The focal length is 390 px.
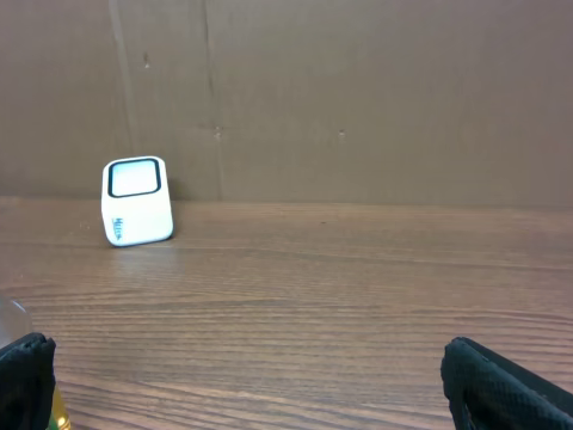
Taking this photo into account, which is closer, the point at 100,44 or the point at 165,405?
the point at 165,405

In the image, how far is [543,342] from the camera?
1.173 ft

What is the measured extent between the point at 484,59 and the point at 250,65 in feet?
1.040

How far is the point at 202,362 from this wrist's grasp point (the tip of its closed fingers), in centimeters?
26.4

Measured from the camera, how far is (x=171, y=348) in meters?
0.347

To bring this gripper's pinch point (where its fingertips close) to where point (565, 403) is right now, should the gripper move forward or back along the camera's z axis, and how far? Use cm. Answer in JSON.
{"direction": "back", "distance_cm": 2.9}

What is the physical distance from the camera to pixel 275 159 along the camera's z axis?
618mm

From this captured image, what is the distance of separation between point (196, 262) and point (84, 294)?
13.3 centimetres

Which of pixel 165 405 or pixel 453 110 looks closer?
pixel 165 405

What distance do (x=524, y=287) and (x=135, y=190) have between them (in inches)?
18.97

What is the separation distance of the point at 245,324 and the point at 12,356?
31.0cm

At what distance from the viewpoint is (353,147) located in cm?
59.7

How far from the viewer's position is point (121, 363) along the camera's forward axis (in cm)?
32.9

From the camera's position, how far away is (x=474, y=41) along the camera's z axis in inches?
20.58

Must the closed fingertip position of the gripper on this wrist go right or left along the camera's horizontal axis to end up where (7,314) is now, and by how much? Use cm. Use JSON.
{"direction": "left", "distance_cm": 14.5}

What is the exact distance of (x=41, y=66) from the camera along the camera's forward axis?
59.3cm

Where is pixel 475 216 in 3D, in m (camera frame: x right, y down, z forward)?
(0.275, 0.003, 0.585)

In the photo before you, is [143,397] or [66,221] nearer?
[143,397]

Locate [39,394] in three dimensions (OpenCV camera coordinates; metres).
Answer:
(-0.057, 0.042, 0.085)

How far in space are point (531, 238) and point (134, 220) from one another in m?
0.521

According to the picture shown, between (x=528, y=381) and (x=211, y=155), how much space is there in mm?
592

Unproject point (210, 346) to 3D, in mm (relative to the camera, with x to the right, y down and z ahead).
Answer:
(-70, 120, 349)

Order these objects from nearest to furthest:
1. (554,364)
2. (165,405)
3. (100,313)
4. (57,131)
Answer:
(165,405) < (554,364) < (100,313) < (57,131)

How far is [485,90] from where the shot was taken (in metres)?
0.547

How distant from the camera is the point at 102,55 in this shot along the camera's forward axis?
57.6 cm

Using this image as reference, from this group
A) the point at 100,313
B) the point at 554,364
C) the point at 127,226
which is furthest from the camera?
the point at 127,226

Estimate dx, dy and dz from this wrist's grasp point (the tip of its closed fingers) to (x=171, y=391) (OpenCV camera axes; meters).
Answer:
(-0.086, 0.107, 0.210)
